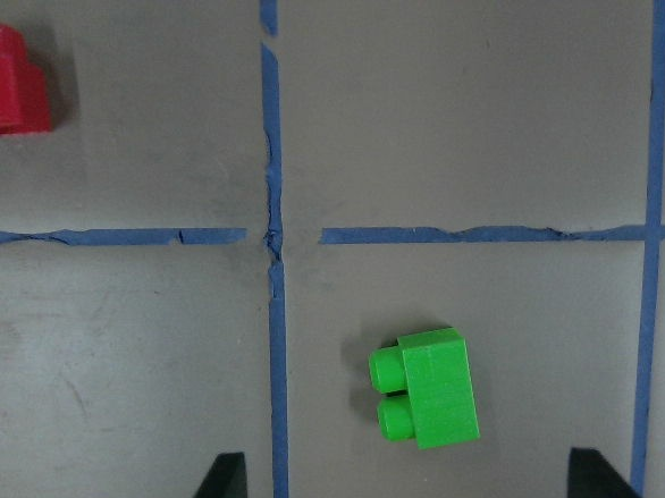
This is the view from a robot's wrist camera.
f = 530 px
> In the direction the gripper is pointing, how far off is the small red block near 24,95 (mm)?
135mm
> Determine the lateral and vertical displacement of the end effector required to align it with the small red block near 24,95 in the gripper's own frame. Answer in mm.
Left by 197mm and up by 140mm
